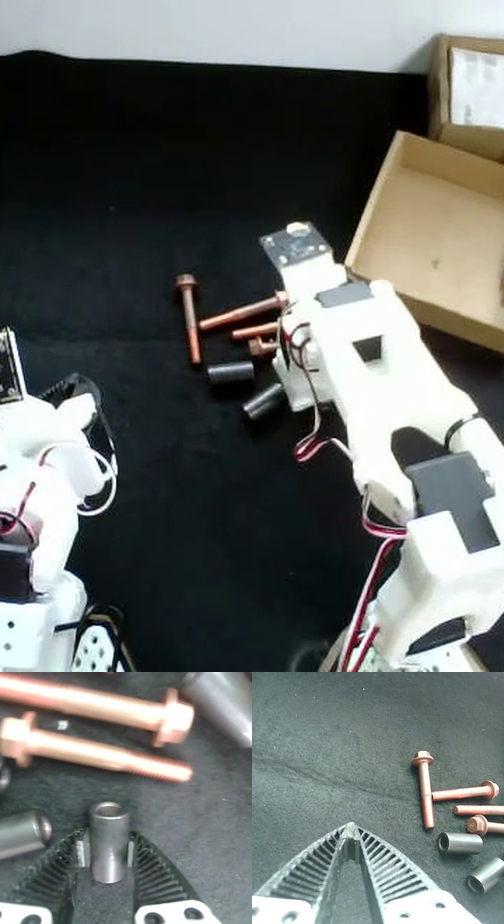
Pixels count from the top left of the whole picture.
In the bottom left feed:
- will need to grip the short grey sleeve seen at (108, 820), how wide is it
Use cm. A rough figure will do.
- 2 cm
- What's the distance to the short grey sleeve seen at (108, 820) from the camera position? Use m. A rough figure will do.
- 0.11 m
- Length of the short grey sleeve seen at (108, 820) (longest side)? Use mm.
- 41 mm
